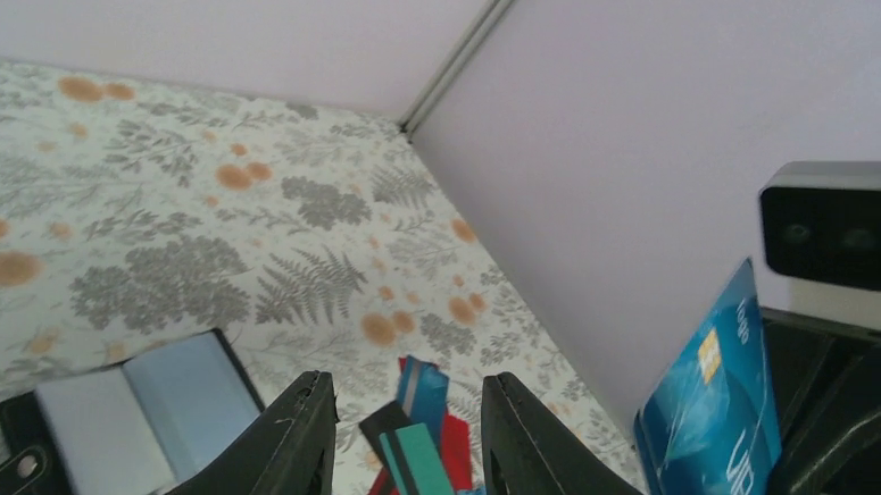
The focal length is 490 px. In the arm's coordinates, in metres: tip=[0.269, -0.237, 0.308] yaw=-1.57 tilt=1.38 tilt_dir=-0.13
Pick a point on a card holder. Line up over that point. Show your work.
Card holder: pixel (35, 458)
Spot straight below the gripper: below the image
Offset right in the image ~ -0.075 m
Offset up in the image ~ 0.077 m
Image right, in the arm's axes = (cos(yaw), sin(yaw)) = (cos(-1.57), sin(-1.57)) = (0.001, -1.000)
Image up, in the arm's axes = (-sin(yaw), cos(yaw)) = (1.000, 0.001)
Move = offset right * image right + offset up * image up = -0.075 * (0.001, -1.000) + 0.077 * (1.000, 0.001) = (0.077, 0.075) m
Target = tip + move = (0.269, -0.237) + (0.077, 0.075) = (0.346, -0.162) m
Distance to move = sqrt(0.077**2 + 0.075**2) = 0.107 m
Lined up before moving (within 0.02 m)? 0.107 >= 0.02, so no
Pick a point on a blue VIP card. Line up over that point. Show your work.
Blue VIP card: pixel (705, 424)
Spot straight below the gripper: below the image
Offset right in the image ~ 0.063 m
Offset up in the image ~ 0.004 m
Image right, in the arm's axes = (cos(yaw), sin(yaw)) = (cos(-1.57), sin(-1.57)) = (0.001, -1.000)
Image up, in the arm's axes = (-sin(yaw), cos(yaw)) = (1.000, 0.001)
Move = offset right * image right + offset up * image up = 0.063 * (0.001, -1.000) + 0.004 * (1.000, 0.001) = (0.004, -0.063) m
Target = tip + move = (0.269, -0.237) + (0.004, -0.063) = (0.273, -0.300) m
Distance to move = sqrt(0.004**2 + (-0.063)**2) = 0.063 m
Lined up before moving (within 0.02 m)? 0.063 >= 0.02, so no
